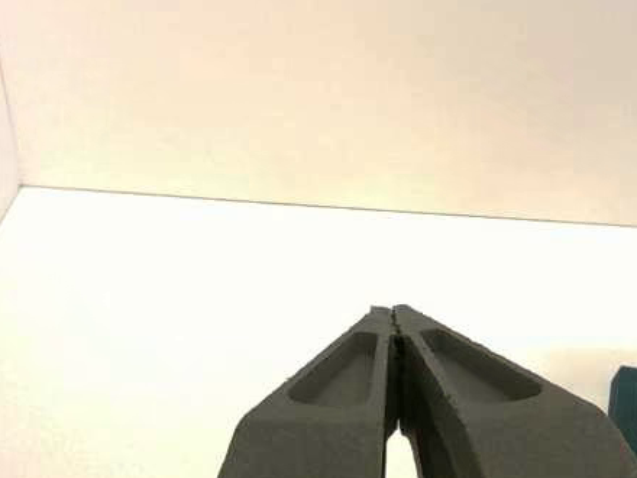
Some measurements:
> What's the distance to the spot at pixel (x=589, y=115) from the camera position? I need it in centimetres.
Approximately 65.3 cm
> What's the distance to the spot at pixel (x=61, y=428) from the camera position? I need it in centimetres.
Approximately 49.3 cm
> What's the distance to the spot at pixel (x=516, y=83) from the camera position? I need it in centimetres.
Approximately 62.9 cm
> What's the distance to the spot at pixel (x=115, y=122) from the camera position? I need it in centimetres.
Approximately 65.9 cm
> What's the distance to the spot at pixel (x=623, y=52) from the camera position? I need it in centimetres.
Approximately 60.8 cm
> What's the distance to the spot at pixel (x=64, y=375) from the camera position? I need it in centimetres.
Approximately 52.8 cm
